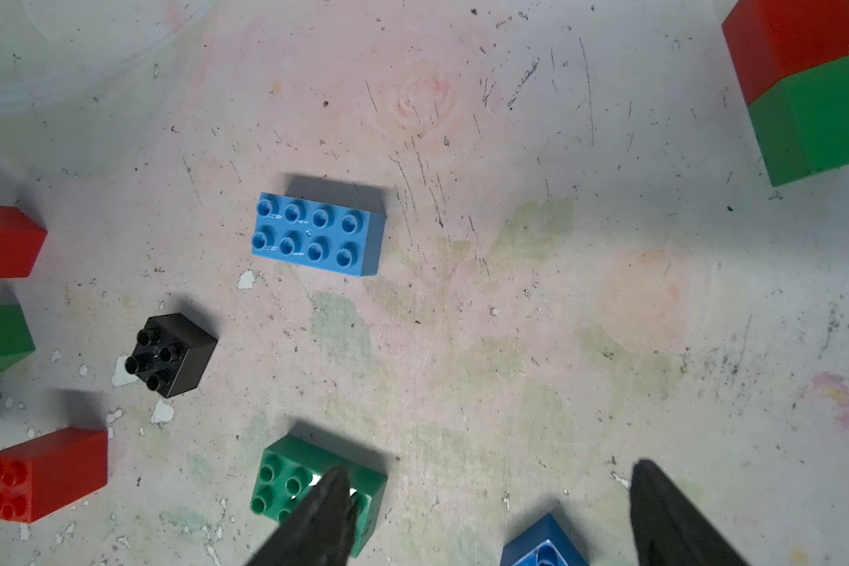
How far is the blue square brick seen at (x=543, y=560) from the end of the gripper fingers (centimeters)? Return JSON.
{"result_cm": 13.2}
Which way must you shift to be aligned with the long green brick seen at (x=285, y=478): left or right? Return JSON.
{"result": "left"}
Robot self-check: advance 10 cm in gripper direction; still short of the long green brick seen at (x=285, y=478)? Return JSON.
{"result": false}
